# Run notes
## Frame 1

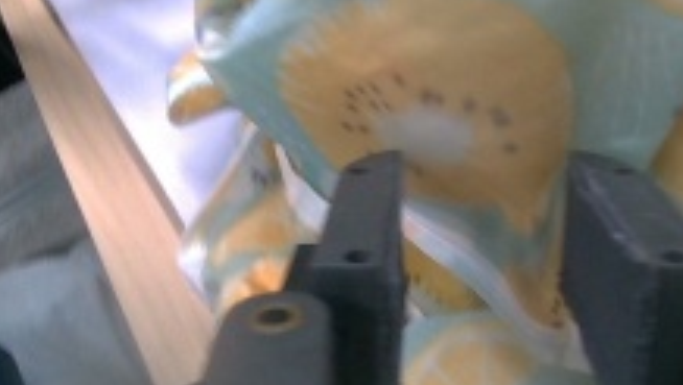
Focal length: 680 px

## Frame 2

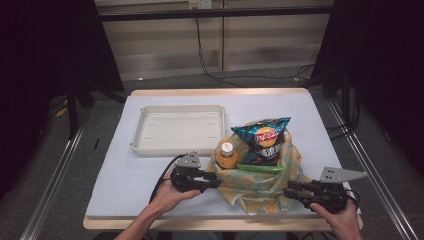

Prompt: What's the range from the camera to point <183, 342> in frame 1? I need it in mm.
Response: approx. 228 millimeters

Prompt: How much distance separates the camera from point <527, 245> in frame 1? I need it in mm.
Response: approx. 122 millimeters

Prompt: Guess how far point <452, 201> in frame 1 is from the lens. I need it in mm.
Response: approx. 126 millimeters

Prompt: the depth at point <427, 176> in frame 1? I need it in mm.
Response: approx. 124 millimeters

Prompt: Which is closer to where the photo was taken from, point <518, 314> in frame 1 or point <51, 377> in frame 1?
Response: point <518, 314> in frame 1

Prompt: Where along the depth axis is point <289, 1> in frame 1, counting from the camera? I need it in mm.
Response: approx. 121 millimeters

